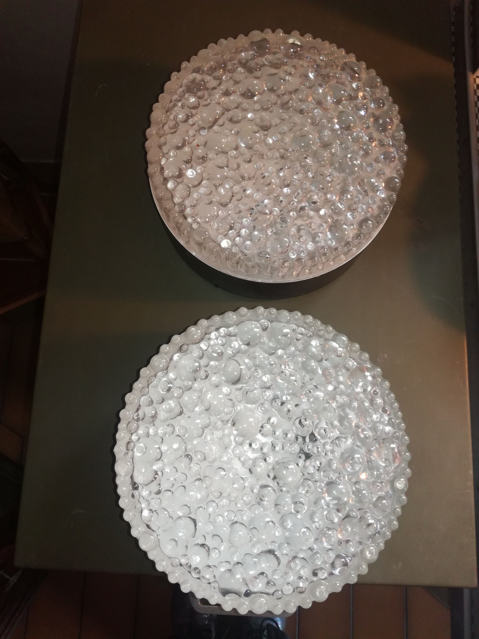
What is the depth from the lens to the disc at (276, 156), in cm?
60.0
